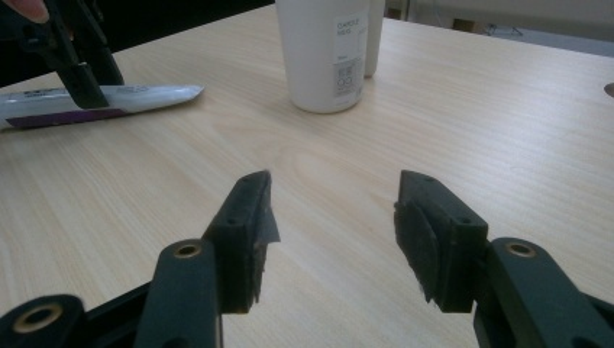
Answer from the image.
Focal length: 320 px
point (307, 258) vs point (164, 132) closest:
Point (307, 258).
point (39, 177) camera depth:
23.9 centimeters.
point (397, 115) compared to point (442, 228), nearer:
Point (442, 228).
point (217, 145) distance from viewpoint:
25.5 centimeters.
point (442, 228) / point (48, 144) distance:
32.8 centimeters.
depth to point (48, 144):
27.3 centimeters.
